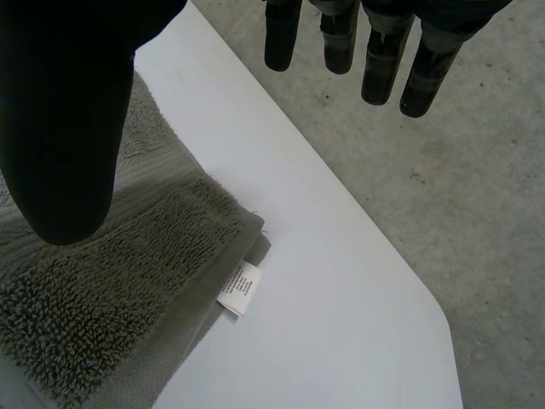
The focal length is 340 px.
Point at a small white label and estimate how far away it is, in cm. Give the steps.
Location: (238, 290)
Edge pixels: (229, 279), (253, 295)
Apparent size = sqrt((253 - 229)^2 + (295 - 279)^2) = 29 px
Real size: about 2.2 cm
Depth = focal length * real size / apparent size = 340 * 2.2 / 29 = 25.8 cm
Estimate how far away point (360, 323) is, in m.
0.349
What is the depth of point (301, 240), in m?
0.360
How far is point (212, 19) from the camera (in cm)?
62.5
